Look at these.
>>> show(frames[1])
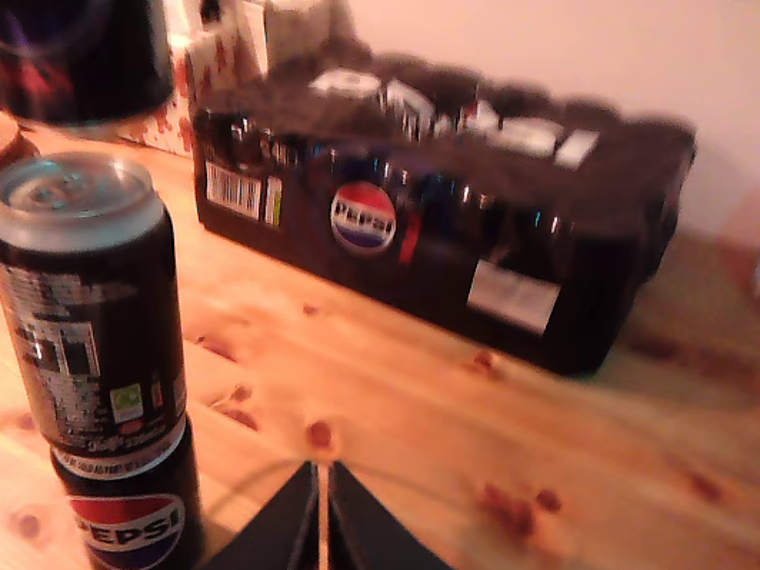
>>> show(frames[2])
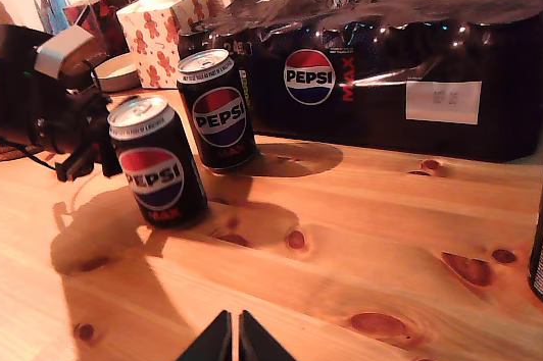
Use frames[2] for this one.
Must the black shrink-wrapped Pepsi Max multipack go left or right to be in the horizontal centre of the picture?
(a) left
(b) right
(a)
